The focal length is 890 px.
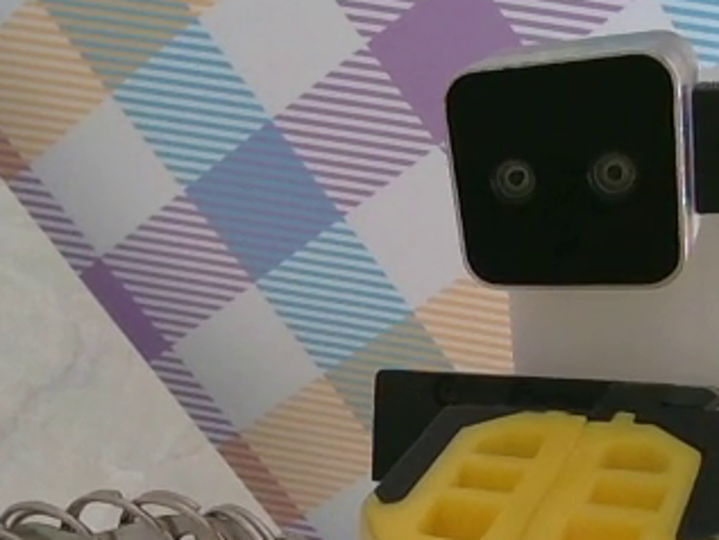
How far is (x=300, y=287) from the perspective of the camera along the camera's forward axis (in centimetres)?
69.2

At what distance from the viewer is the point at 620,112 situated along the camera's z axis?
0.498 ft

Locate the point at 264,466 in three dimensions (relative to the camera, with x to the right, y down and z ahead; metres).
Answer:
(-0.078, 0.162, 0.724)

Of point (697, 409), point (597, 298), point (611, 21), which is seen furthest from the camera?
point (611, 21)

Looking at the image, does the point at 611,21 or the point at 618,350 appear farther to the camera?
the point at 611,21

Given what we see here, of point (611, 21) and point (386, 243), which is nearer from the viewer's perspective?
point (611, 21)

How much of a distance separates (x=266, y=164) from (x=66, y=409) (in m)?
0.24

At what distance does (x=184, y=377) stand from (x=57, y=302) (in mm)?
153

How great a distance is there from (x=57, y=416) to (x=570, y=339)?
0.41 metres

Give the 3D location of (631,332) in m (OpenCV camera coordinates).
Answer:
(0.054, 0.012, 0.174)

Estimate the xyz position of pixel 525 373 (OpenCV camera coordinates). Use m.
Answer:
(0.035, 0.022, 0.185)

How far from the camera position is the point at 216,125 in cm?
67.9

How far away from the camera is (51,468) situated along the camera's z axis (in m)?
0.49

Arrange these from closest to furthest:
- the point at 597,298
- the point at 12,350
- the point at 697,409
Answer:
1. the point at 697,409
2. the point at 597,298
3. the point at 12,350

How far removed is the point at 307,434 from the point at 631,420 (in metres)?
0.59

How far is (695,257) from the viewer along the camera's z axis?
0.17 meters

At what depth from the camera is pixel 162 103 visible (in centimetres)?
68.2

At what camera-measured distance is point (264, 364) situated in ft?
2.32

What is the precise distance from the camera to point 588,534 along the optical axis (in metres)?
0.11

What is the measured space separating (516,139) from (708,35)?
0.51 m

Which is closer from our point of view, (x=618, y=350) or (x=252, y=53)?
(x=618, y=350)

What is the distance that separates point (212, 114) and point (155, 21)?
0.250 feet

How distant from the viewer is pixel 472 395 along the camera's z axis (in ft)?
0.57
